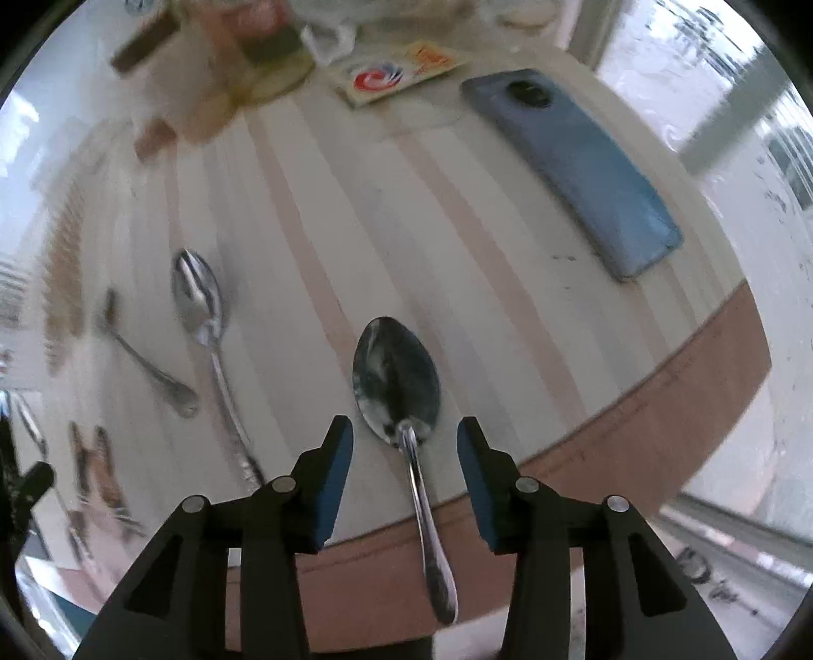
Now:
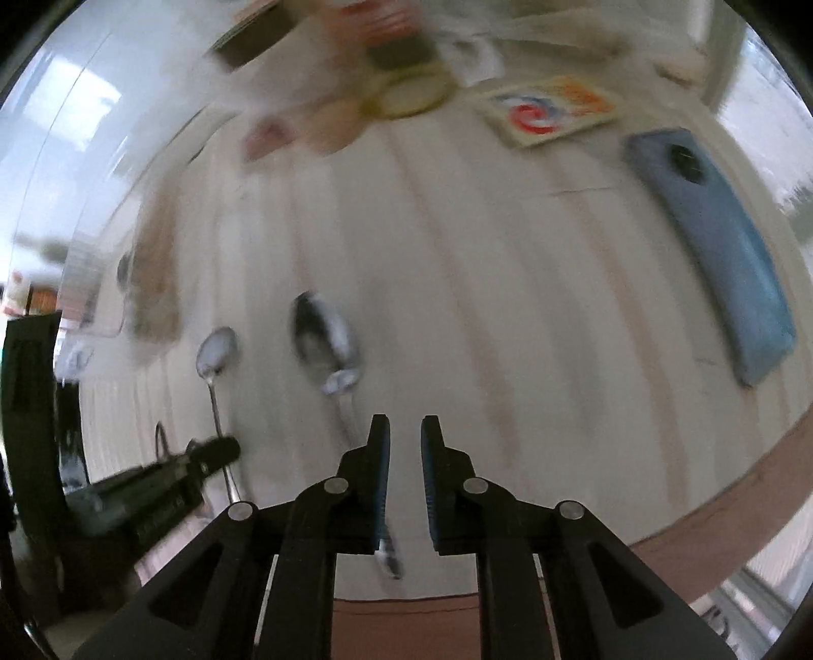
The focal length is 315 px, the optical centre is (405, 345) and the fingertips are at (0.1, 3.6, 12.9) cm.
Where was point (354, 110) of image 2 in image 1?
[227, 102]
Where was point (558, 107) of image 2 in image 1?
[402, 68]
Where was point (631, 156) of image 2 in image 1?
[468, 96]
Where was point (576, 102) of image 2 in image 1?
[422, 62]
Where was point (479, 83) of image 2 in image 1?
[333, 60]
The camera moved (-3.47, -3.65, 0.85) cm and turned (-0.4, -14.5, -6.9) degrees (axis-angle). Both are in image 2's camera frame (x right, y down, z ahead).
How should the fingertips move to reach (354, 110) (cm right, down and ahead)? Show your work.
In image 1: (227, 102)
Lens distortion: too large to triangulate
Depth ≈ 16.5 cm
Right of the camera ≈ -3.4 cm
Down from the camera ≈ -15.7 cm
Offset = (right, down, depth) - fingertips = (-3.4, -15.7, 16.5) - (0.1, 3.6, 12.9) = (-3.5, -19.3, 3.6) cm
Would the fingertips close on that exact spot? no
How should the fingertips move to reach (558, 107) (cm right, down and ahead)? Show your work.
In image 1: (402, 68)
Lens distortion: too large to triangulate
Depth ≈ 12.4 cm
Right of the camera ≈ 8.8 cm
Down from the camera ≈ -13.6 cm
Offset = (right, down, depth) - fingertips = (8.8, -13.6, 12.4) - (0.1, 3.6, 12.9) = (8.7, -17.2, -0.5) cm
Would the fingertips close on that exact spot? no
